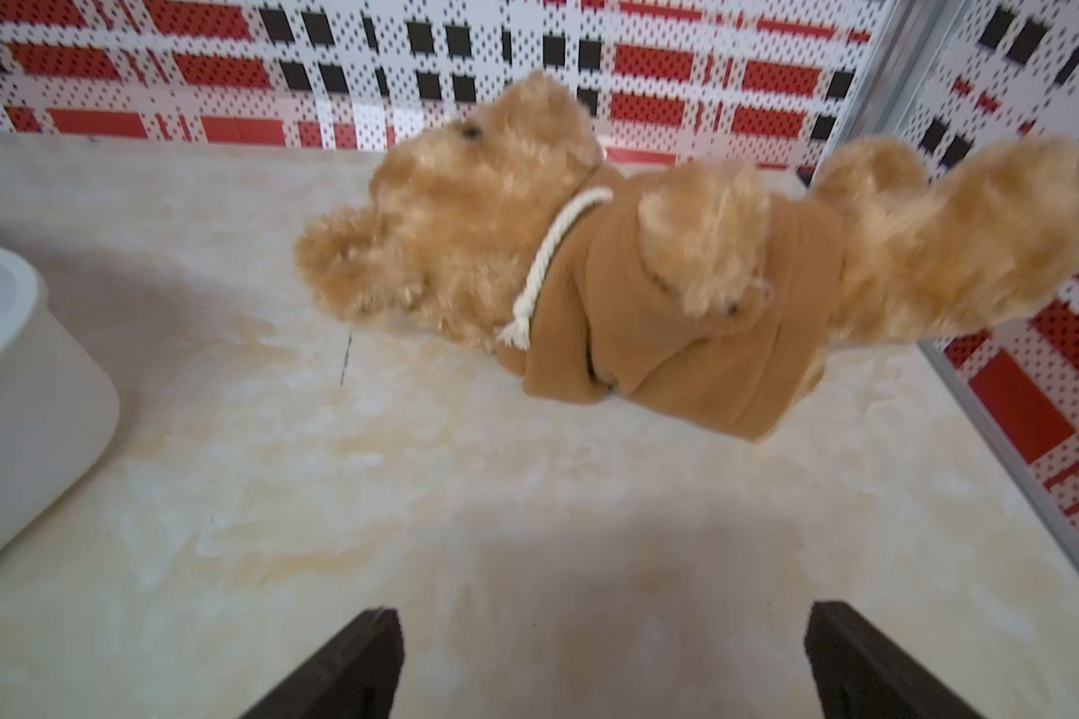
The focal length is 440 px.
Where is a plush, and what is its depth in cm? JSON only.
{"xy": [676, 289], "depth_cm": 12.3}
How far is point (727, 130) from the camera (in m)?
0.432
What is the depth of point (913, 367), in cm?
28.6
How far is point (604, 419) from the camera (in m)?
0.239
